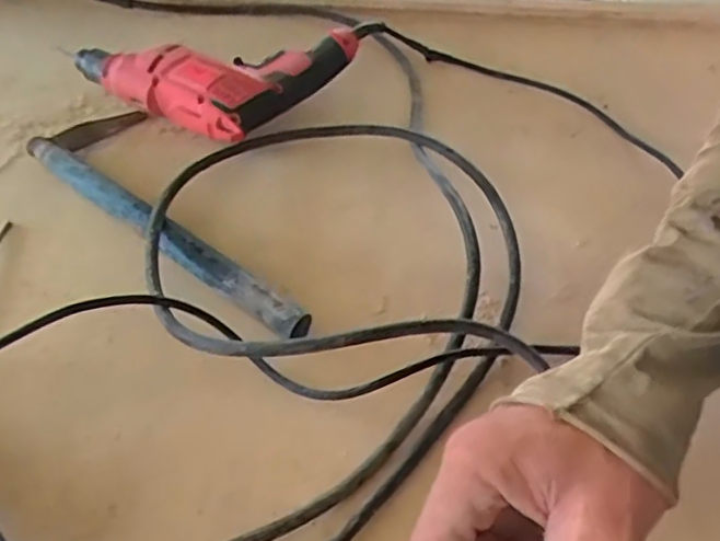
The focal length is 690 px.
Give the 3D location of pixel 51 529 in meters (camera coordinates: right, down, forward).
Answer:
(-0.188, 0.158, 0.423)

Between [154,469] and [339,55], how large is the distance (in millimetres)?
451

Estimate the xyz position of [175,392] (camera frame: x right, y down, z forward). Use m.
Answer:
(-0.125, 0.083, 0.473)

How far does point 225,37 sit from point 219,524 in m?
0.604

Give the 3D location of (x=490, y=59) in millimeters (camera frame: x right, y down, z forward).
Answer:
(148, -239, 787)

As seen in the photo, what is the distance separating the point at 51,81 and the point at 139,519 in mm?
505

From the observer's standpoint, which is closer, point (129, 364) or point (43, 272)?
point (129, 364)

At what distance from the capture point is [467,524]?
253mm

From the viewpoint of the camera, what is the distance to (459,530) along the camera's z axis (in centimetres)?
25.4

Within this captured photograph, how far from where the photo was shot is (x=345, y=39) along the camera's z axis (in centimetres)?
71.4

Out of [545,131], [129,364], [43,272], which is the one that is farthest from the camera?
[545,131]

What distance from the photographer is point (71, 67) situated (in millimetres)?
712

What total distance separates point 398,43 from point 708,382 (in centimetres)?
60.5

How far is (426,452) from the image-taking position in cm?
44.8

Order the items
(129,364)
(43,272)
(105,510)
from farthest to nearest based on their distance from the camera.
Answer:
(43,272)
(129,364)
(105,510)

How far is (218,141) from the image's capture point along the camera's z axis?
644 mm

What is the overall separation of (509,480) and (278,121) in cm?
49.1

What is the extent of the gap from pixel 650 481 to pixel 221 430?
29.4 cm

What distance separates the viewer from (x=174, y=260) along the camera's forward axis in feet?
1.813

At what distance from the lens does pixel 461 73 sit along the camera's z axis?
30.58 inches

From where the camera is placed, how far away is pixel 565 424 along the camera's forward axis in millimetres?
251

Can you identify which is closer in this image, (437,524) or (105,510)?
(437,524)
